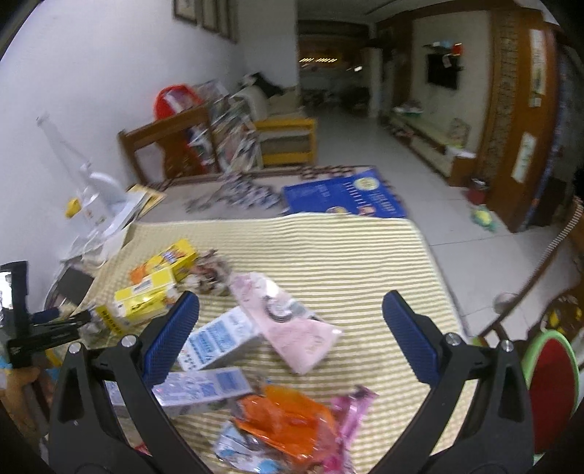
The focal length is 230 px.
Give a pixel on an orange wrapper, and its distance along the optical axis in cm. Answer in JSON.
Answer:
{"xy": [288, 419], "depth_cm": 14.7}

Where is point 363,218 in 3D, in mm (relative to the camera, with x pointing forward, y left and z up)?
(437, -147, 20)

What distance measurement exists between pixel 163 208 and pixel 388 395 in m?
0.63

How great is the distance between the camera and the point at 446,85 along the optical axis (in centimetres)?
191.4

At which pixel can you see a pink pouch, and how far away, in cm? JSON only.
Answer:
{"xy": [288, 321], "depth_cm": 25.1}

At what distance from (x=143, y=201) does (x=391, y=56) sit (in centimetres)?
476.0

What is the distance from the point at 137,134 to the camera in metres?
0.64

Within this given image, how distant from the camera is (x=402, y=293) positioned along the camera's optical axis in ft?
1.02

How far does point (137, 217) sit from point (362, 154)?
260.8 centimetres

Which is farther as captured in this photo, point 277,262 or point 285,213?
point 285,213

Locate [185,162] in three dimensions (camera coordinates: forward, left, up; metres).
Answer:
(0.881, 0.459, 0.293)

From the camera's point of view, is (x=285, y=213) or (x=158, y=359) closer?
(x=158, y=359)

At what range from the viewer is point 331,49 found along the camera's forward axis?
3.97m

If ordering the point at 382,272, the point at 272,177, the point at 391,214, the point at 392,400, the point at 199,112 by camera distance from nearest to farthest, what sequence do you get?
the point at 392,400
the point at 382,272
the point at 391,214
the point at 272,177
the point at 199,112

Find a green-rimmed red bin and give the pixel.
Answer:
(550, 386)

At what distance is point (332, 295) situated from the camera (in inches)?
12.66

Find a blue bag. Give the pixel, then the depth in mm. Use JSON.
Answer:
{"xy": [343, 198], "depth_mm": 499}

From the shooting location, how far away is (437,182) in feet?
6.72

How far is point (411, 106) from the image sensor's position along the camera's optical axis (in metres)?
2.87

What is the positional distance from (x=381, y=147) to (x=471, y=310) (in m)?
2.44

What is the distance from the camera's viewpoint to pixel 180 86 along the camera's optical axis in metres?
0.88
